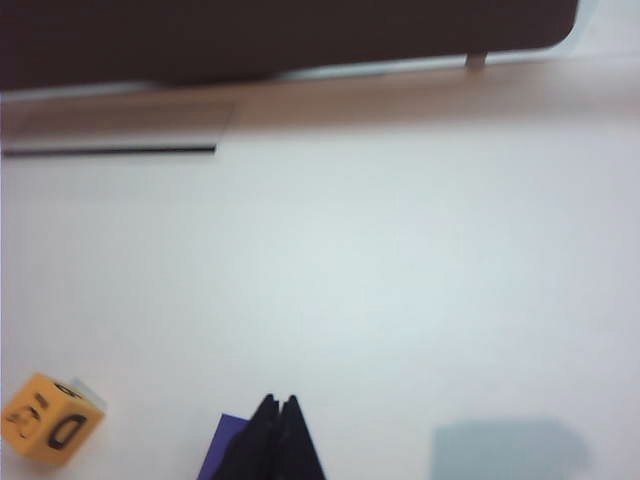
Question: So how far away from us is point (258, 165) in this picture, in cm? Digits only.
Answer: 55.7

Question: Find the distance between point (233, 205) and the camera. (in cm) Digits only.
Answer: 52.7

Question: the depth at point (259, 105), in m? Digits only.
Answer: 0.625

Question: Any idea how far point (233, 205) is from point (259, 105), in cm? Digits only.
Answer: 17.5

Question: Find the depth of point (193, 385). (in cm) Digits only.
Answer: 40.8

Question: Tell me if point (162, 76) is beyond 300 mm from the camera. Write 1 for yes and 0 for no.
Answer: 1

